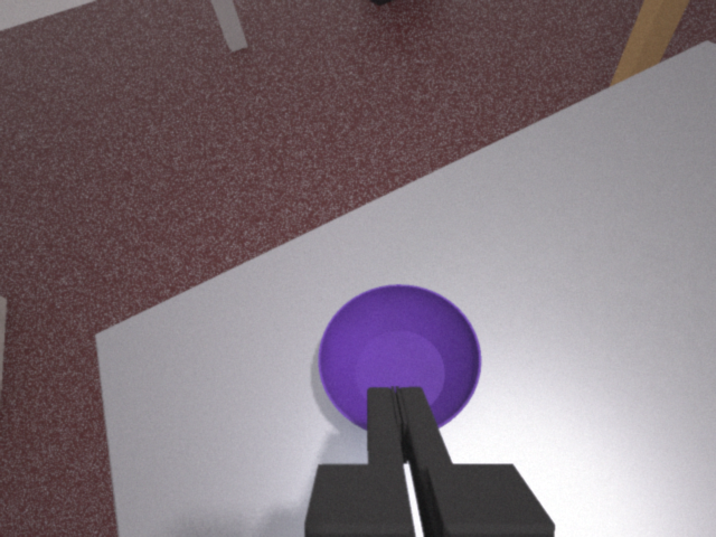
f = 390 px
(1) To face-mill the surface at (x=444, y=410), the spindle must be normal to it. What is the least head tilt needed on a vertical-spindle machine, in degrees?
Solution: 54°
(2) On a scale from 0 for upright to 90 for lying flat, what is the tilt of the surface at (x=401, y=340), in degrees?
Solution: 90°
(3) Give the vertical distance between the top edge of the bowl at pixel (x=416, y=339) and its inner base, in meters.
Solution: 0.03 m
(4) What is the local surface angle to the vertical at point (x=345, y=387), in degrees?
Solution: 39°
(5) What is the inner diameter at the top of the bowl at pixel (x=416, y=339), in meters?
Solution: 0.09 m
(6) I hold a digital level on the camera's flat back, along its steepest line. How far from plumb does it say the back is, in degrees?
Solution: 53°
